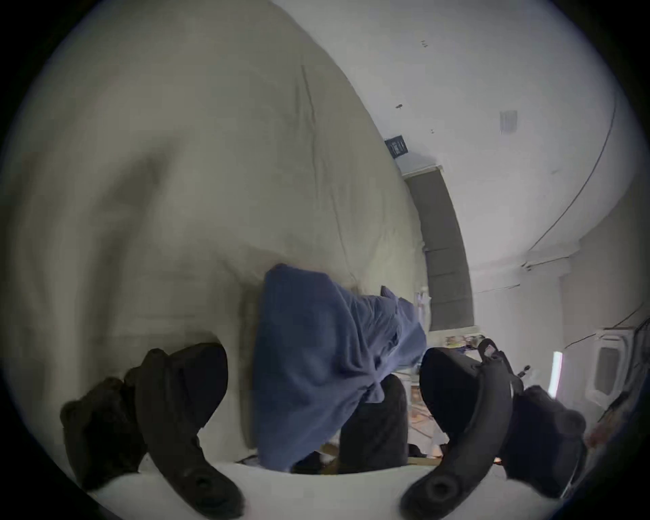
Now find how far pixel 375,169 is from pixel 292,251.
(1) 418 mm (2) 121 mm (3) 225 mm
=> 1
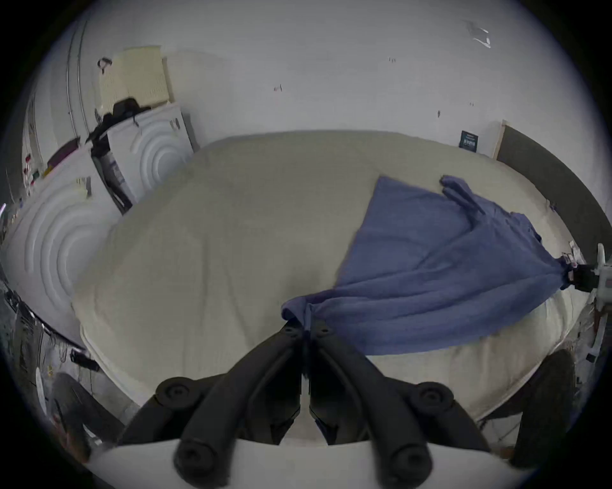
Now find how far pixel 372,94 is from pixel 243,263.
(1) 2284 mm (2) 1101 mm
=> 2
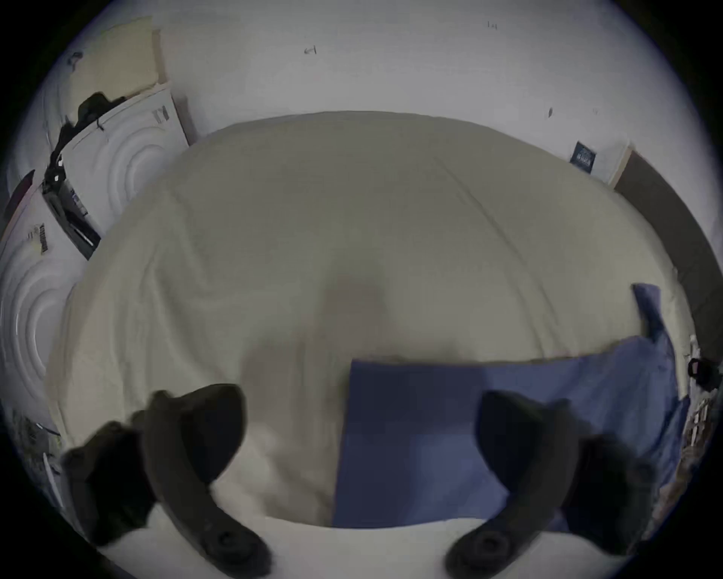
Now find how far pixel 220,221 is from pixel 392,361.
(1) 528 mm (2) 1126 mm (3) 247 mm
=> 3
